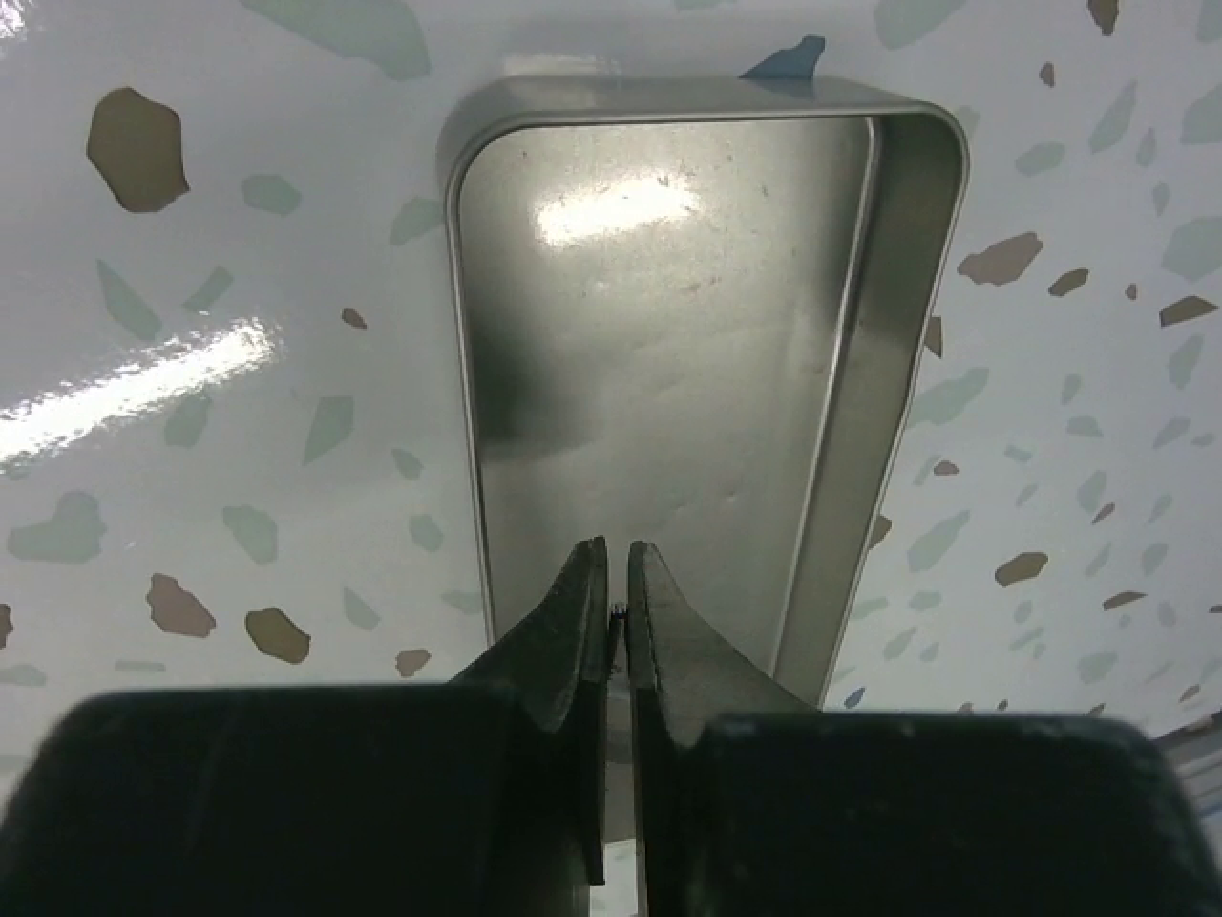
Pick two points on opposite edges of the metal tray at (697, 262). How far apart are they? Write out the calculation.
Actual size ≈ 9.9 cm
Edges: (460, 317), (905, 407)
Apparent size = √((905 - 460)² + (407 - 317)²) = 454 px
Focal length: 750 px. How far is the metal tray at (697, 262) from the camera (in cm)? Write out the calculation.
Depth = focal length × actual size / apparent size = 750 × 9.9 / 454 = 16.4 cm
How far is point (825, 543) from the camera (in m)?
0.201
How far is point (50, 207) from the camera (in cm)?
12.2
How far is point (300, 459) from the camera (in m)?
0.158
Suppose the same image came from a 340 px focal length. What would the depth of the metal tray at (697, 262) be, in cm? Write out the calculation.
Depth = focal length × actual size / apparent size = 340 × 9.9 / 454 = 7.4 cm
